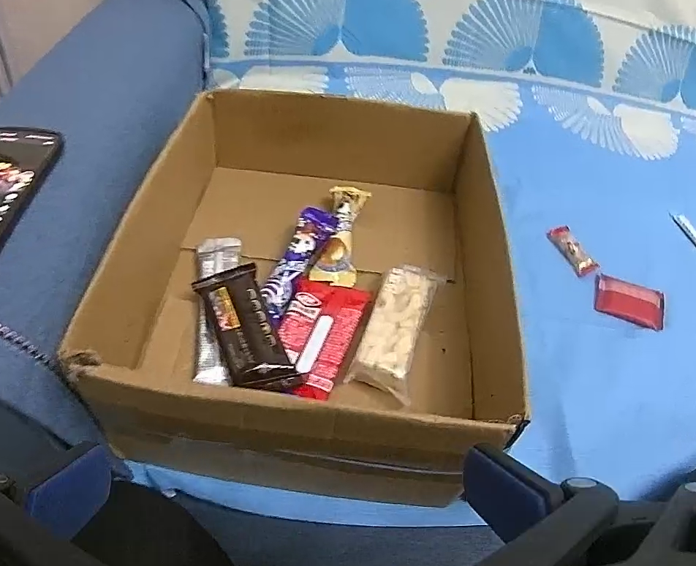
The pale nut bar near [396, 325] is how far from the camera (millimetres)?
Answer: Depth: 425 mm.
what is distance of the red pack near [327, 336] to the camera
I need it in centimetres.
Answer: It's 43.7 cm away.
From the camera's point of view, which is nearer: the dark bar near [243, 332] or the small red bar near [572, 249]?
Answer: The dark bar.
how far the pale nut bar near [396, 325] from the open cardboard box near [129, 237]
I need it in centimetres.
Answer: About 21.8 cm apart.
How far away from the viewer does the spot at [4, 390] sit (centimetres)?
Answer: I'd estimate 27.2 cm.
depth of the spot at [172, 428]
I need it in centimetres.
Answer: The spot at [172, 428] sits about 33.5 cm away.
